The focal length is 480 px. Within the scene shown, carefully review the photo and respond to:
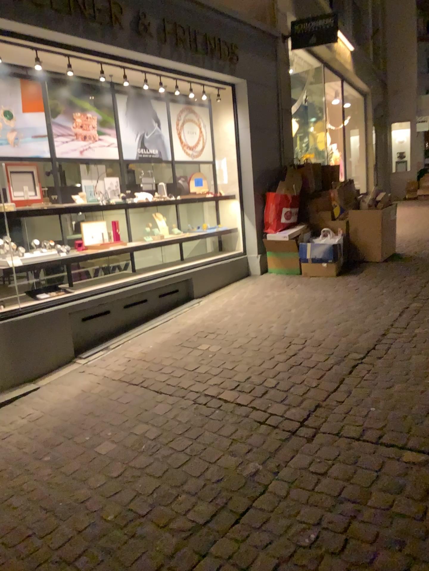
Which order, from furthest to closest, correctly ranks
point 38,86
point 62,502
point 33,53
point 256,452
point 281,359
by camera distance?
1. point 38,86
2. point 33,53
3. point 281,359
4. point 256,452
5. point 62,502

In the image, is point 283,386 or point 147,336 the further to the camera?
point 147,336

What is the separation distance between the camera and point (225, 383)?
306cm

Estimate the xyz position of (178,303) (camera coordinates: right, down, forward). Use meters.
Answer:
(-0.36, 0.25, 4.92)

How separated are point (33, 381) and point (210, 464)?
1767mm

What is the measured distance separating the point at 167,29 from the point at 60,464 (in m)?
3.75

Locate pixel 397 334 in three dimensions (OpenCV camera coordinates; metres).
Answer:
(1.34, 0.40, 3.46)

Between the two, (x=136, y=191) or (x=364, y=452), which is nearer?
(x=364, y=452)

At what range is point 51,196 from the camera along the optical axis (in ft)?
13.4

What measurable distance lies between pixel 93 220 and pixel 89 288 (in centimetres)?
76

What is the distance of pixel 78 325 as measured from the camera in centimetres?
391

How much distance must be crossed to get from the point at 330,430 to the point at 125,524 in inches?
42.3

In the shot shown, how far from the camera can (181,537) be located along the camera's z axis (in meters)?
1.85

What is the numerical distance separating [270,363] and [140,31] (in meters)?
2.98

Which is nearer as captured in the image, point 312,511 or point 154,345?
point 312,511

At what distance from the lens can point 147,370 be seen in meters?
3.40

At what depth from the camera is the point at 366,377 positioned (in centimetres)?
288

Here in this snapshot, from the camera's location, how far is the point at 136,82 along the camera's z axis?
4.66m

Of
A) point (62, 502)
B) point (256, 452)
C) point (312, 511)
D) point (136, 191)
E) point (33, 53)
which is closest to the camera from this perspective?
point (312, 511)

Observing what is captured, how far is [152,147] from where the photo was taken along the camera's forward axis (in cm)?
491

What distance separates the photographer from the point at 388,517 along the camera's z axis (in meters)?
1.75

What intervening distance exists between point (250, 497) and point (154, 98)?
4119mm

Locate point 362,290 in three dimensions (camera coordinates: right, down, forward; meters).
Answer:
(1.43, 0.10, 4.57)
